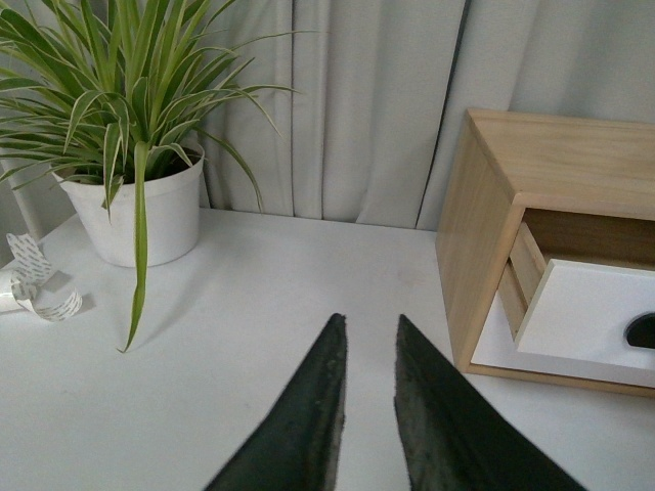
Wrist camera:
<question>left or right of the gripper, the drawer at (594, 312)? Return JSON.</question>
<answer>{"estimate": "right"}</answer>
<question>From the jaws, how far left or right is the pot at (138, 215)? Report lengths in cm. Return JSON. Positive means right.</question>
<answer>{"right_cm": -19.6}</answer>
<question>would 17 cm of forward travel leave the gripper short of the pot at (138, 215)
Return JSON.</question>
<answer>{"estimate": true}</answer>
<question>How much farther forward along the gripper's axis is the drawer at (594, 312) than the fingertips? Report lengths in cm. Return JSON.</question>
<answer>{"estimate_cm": 13.4}</answer>
